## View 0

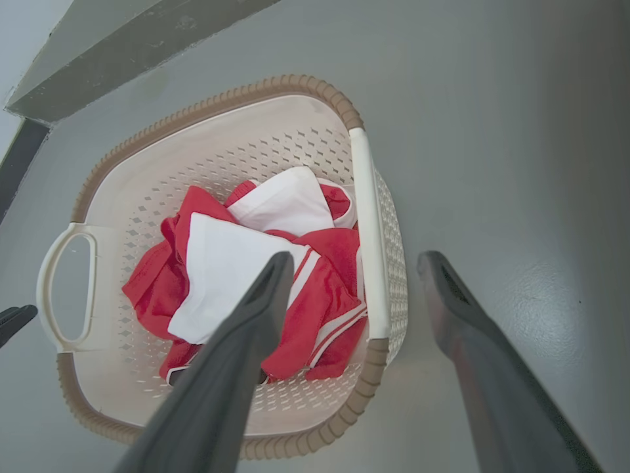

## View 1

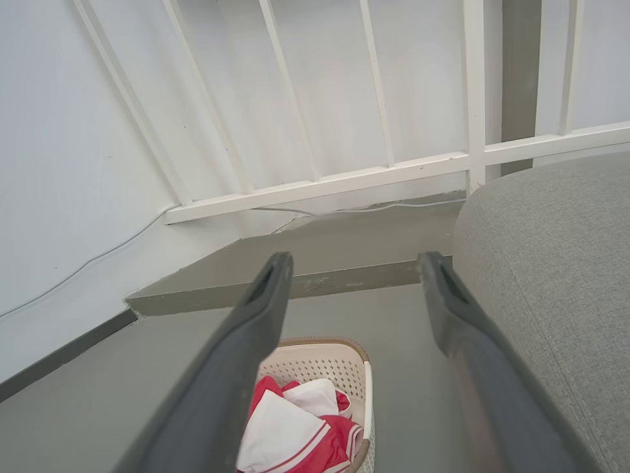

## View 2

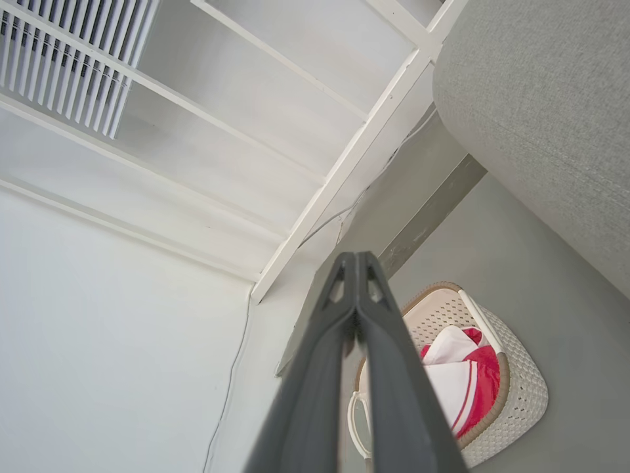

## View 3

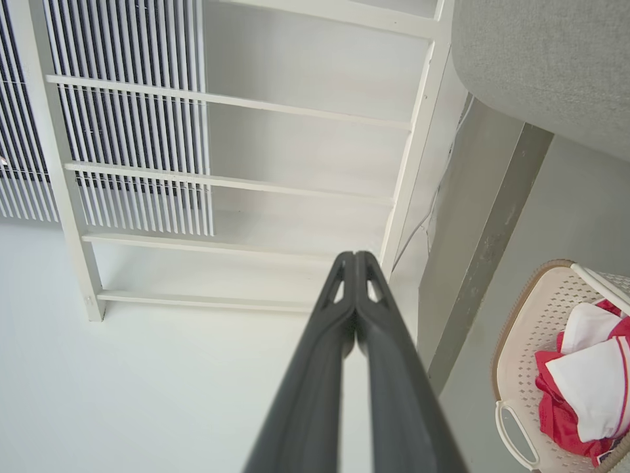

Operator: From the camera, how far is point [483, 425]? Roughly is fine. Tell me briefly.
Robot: Somewhere near 0.76m.
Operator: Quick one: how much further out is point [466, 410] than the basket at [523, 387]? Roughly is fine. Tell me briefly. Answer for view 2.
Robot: Close to 0.09m.
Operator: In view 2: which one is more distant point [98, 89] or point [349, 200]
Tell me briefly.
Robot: Point [349, 200], I'd say.
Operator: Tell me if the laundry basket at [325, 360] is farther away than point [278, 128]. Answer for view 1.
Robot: Nope
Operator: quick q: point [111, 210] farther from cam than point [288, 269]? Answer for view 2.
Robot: Nope
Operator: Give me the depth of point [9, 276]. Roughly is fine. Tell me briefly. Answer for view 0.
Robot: Point [9, 276] sits about 0.69m away.
